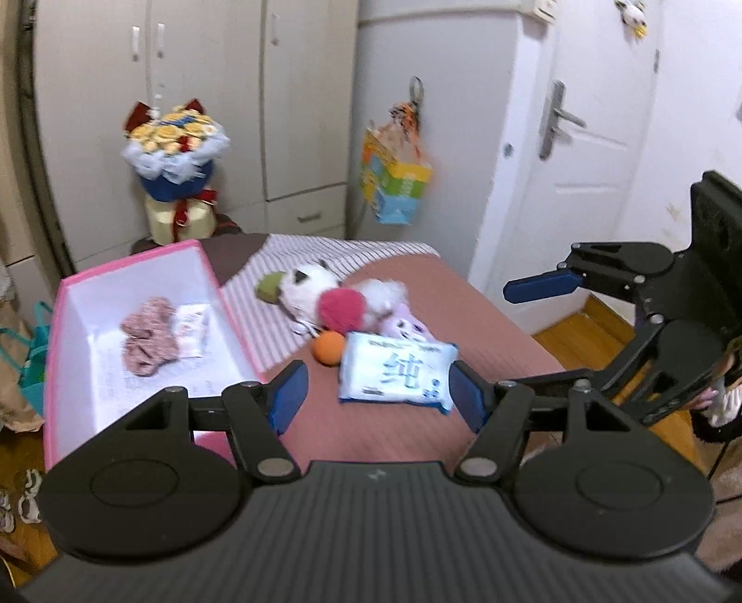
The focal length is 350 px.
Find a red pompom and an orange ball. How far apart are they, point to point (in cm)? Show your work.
Red pompom: at (341, 308), depth ≈ 40.2 cm
Orange ball: at (328, 346), depth ≈ 39.2 cm
Difference across the image ≈ 4.6 cm
Depth difference = 40.2 − 39.2 = 1.0 cm
Total distance = √(difference across the image² + depth difference²) = √(4.6² + 1.0²) = 4.7 cm
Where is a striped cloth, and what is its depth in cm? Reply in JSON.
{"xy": [264, 323], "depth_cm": 45.6}
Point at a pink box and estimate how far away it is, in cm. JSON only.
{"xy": [88, 392], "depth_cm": 29.5}
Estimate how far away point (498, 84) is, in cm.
66.1
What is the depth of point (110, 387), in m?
0.321
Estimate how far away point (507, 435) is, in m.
0.071
